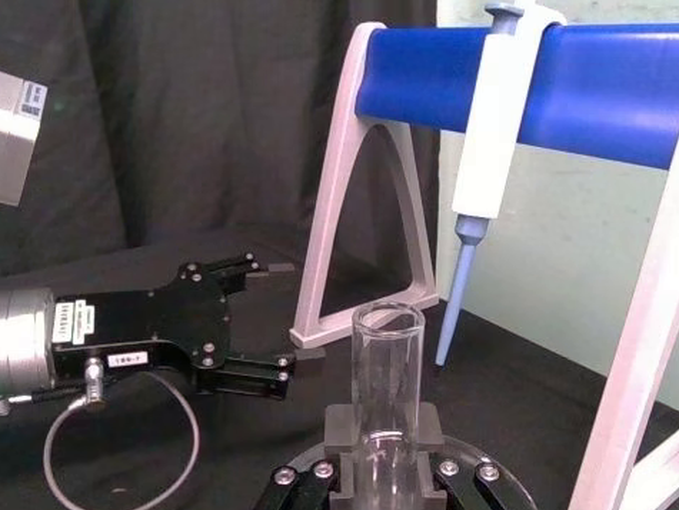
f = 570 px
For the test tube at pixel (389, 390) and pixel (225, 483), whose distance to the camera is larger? Pixel (225, 483) is more distant.
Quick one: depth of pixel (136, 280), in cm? It's about 64.6 centimetres away.
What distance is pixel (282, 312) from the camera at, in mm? About 577 millimetres.
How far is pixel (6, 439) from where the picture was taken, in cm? Roughly 40.3 centimetres from the viewpoint.
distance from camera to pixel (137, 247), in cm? About 74.2 centimetres from the camera.
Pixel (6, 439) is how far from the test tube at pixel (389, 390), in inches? Estimated: 15.0 inches.
